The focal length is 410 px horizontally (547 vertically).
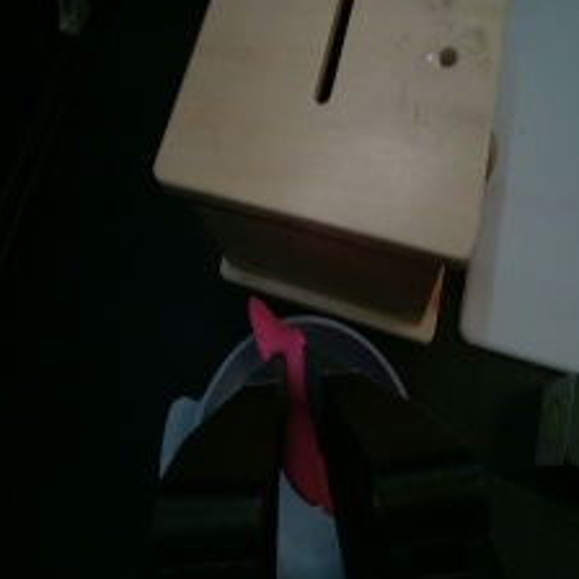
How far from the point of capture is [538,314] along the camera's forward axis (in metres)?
0.26

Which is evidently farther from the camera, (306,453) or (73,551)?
(73,551)

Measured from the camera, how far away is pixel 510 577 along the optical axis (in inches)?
9.02

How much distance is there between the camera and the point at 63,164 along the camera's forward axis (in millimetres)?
377

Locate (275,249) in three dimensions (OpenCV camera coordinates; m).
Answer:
(-0.008, -0.018, 0.242)

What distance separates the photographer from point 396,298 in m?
0.24

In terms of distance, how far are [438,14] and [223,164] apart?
0.394 feet

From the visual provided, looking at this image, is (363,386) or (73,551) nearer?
(363,386)

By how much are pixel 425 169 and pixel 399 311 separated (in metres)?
0.09

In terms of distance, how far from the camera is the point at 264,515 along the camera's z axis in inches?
2.79

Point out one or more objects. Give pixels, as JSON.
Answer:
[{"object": "limp pink dough ring", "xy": [306, 453]}]

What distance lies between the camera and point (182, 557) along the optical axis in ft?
0.23

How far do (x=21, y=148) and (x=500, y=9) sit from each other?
15.70 inches

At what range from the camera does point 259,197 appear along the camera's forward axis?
19.2cm

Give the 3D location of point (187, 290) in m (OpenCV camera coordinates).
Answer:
(-0.080, 0.001, 0.318)

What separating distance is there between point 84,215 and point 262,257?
0.631ft

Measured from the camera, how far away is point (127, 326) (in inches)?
12.54

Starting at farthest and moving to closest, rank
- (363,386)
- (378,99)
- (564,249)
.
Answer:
(564,249)
(378,99)
(363,386)
